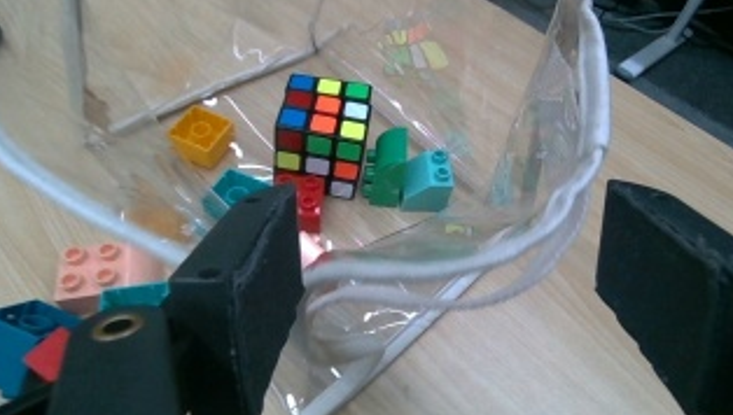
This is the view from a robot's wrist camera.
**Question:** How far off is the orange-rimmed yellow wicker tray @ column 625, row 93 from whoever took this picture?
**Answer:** not in frame

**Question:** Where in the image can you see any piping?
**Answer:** column 584, row 52

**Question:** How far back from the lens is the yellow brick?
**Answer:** about 13.8 in

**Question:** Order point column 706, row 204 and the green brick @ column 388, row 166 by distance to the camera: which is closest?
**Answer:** the green brick @ column 388, row 166

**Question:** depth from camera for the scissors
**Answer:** not in the image

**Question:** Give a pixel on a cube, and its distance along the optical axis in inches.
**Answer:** column 323, row 134, 12.1 in

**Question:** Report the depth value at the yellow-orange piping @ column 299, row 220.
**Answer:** not in the image

